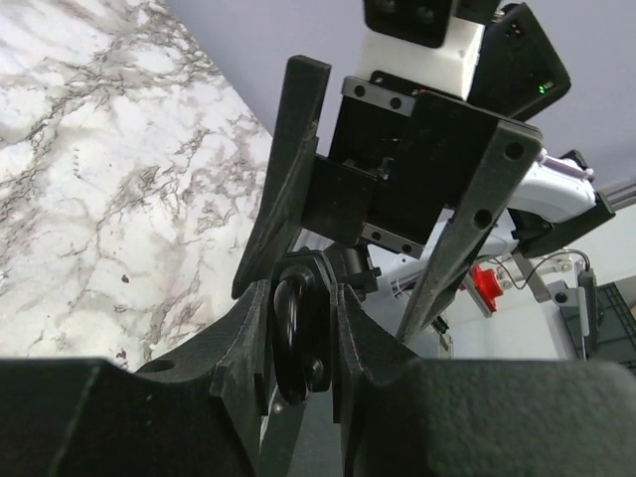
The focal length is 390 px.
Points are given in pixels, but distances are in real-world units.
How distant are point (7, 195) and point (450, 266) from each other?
39.0 centimetres

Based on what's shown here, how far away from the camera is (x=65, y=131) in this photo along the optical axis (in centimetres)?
42.1

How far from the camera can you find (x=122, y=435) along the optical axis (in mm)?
41

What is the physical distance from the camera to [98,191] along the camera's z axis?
425 millimetres

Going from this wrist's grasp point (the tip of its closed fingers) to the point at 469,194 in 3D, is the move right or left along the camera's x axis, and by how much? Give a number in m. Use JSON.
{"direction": "right", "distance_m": 0.074}

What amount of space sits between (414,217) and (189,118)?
0.488 metres

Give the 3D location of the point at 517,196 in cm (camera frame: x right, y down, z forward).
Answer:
(19.6, -4.7, 38.8)

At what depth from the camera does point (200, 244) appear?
0.510 meters

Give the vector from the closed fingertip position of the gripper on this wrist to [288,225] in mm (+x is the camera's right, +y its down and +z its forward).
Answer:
(-11, -29, 60)

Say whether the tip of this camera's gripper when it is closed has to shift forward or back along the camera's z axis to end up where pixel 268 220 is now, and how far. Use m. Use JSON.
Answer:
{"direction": "forward", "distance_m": 0.038}

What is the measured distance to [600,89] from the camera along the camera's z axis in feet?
2.123

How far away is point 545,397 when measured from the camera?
3.2 cm

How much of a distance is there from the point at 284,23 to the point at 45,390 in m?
0.746

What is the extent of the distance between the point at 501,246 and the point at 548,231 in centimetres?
5.7

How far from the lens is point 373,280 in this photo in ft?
1.713

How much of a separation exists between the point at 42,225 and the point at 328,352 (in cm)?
35.0

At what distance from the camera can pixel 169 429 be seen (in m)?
0.052

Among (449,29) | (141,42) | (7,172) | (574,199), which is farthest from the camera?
(141,42)

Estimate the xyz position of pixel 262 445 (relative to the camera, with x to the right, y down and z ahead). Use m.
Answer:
(-0.069, 0.239, 0.456)

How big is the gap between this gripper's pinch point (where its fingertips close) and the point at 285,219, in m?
0.062

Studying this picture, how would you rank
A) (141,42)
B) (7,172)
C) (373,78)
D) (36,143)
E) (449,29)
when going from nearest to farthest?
(449,29) → (373,78) → (7,172) → (36,143) → (141,42)

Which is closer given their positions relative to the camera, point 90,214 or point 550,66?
point 550,66

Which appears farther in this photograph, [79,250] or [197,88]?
[197,88]

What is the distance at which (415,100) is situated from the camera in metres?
0.189

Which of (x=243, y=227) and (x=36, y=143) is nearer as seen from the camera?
(x=36, y=143)

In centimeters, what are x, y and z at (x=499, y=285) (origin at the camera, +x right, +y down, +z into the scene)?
(68.8, 16.4, 149.9)

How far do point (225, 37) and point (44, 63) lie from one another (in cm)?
34.3
